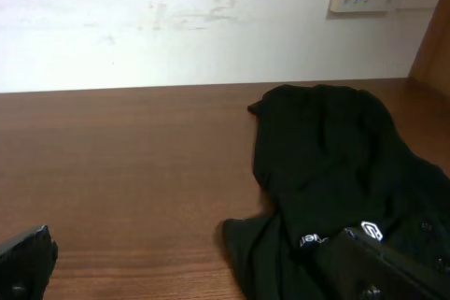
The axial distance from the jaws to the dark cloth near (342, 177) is two hundred twenty-eight millimetres.
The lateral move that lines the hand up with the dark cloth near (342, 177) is one hundred seventy-two millimetres to the right.
